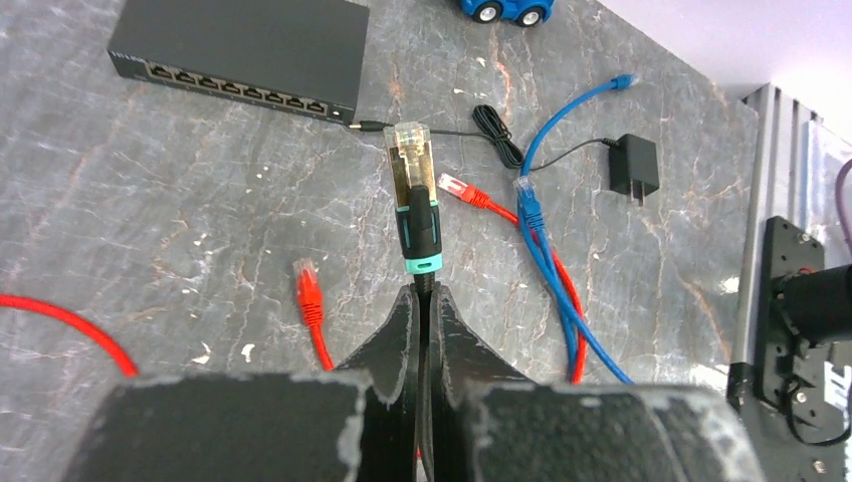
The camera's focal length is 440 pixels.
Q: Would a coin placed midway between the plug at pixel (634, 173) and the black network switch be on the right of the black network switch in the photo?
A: yes
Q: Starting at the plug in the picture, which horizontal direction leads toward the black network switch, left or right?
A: left
